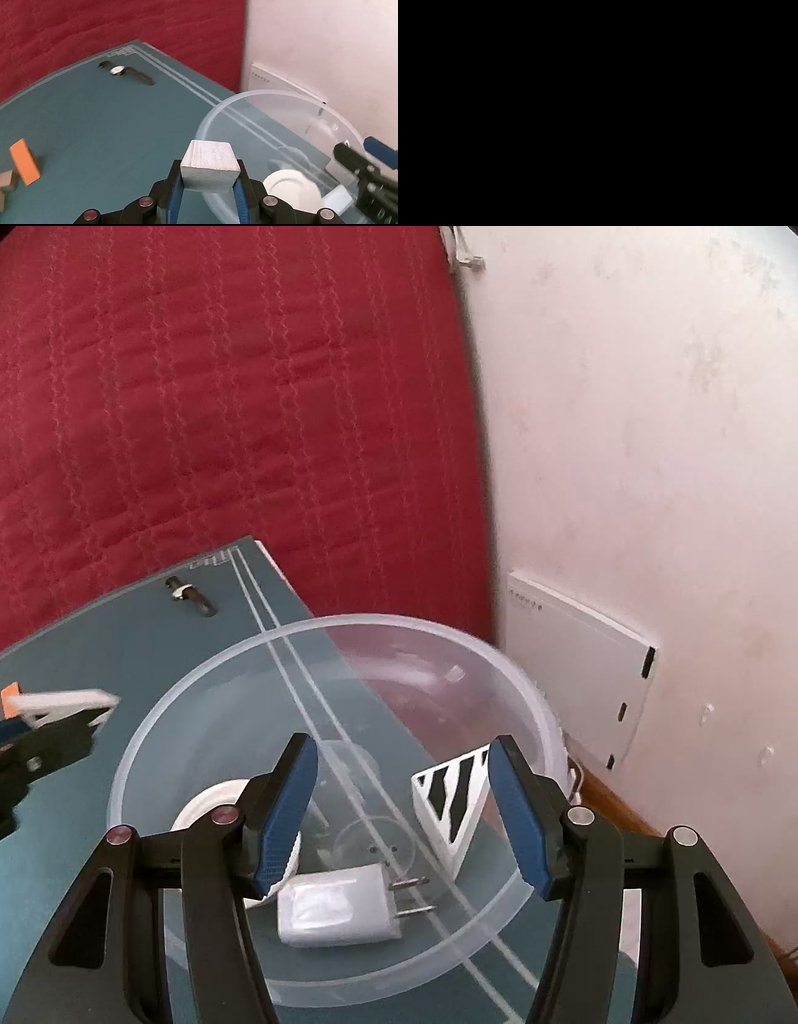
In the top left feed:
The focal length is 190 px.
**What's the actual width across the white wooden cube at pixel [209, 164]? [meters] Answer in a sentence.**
That'd be about 0.032 metres.

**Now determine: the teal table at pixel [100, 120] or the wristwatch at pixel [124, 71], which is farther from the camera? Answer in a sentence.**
That's the wristwatch.

